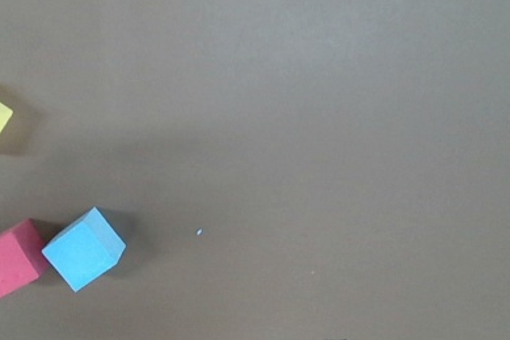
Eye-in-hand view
the pink block at pixel (9, 261) depth (from camera)	55.9 centimeters
object width the blue block at pixel (88, 248)	7.6 centimeters
camera depth of the blue block at pixel (88, 248)	55.3 centimeters
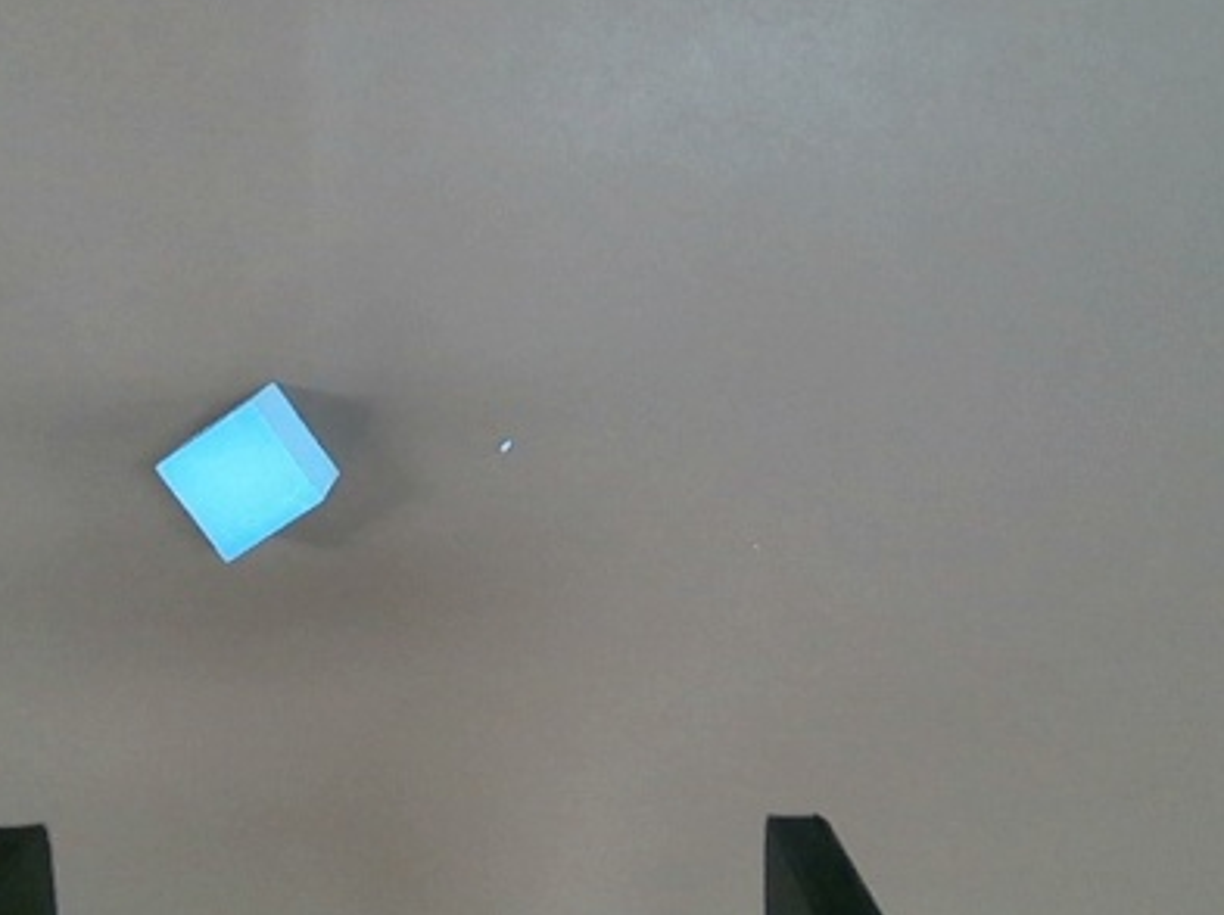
the blue block at pixel (250, 474) depth (from camera)	58.7 centimeters
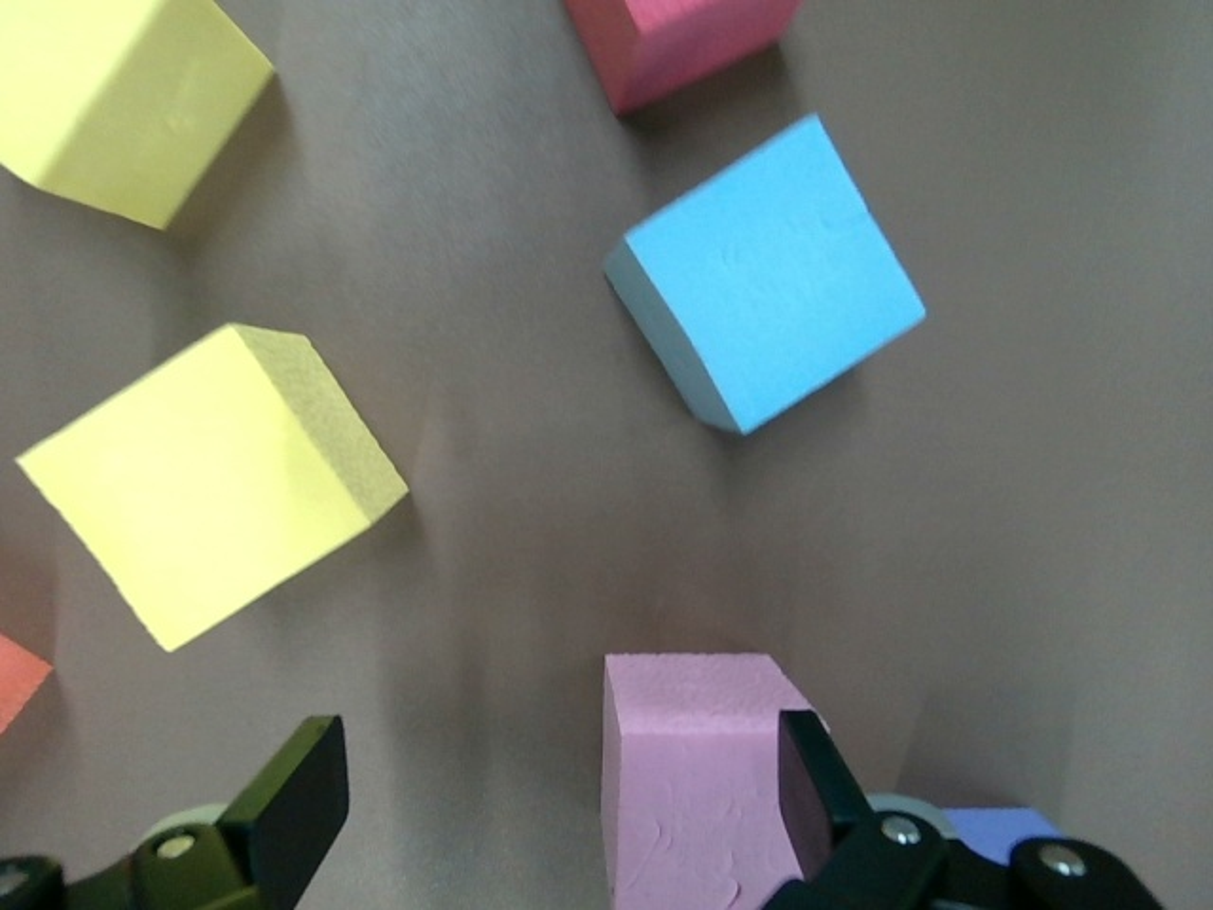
the blue block at pixel (764, 283) depth (from camera)	19.0 centimeters
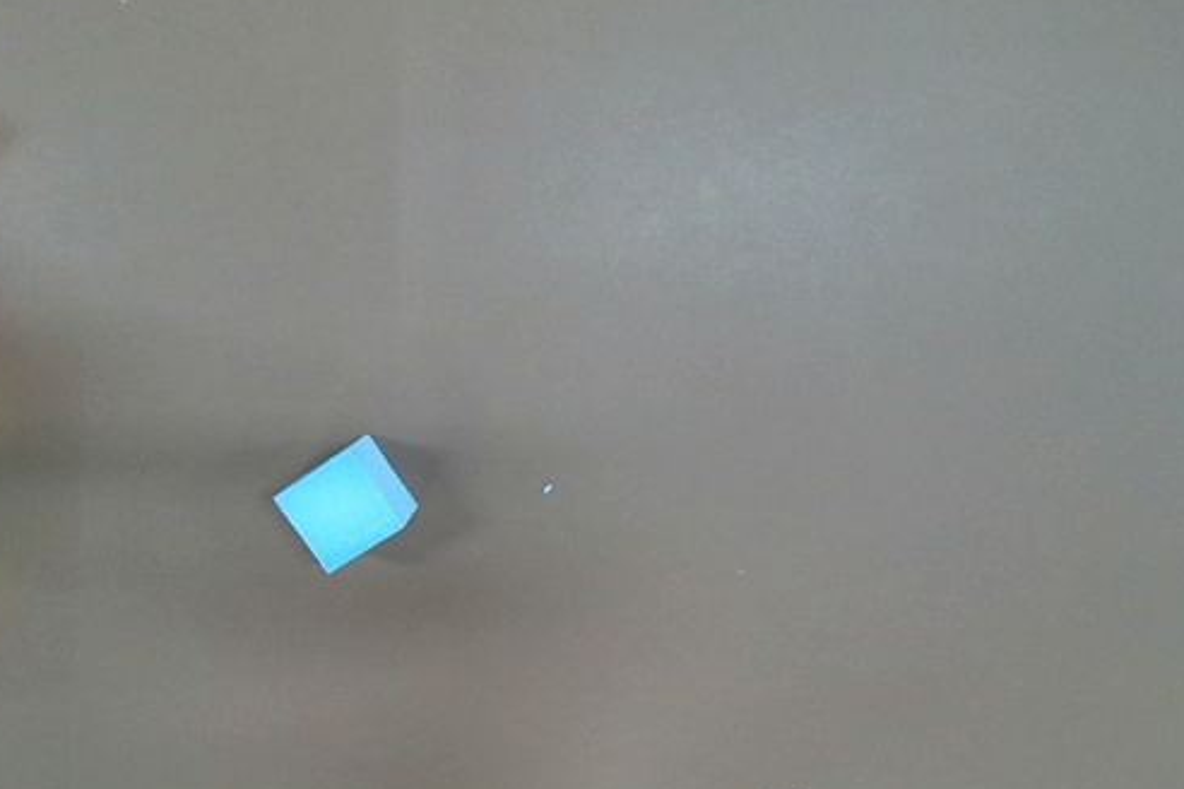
the blue block at pixel (352, 503) depth (from camera)	58.2 centimeters
